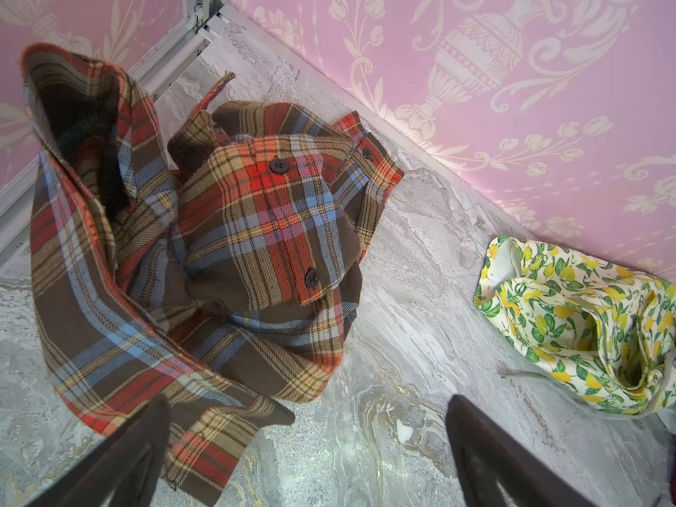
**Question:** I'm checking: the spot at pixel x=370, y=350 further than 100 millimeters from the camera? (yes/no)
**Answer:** Yes

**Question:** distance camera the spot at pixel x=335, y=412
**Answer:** 279 millimeters

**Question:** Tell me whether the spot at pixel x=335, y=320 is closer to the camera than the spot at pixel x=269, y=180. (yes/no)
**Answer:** No

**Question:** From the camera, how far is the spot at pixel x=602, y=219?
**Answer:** 440 millimeters

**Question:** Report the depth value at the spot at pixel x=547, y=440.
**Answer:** 384 millimeters

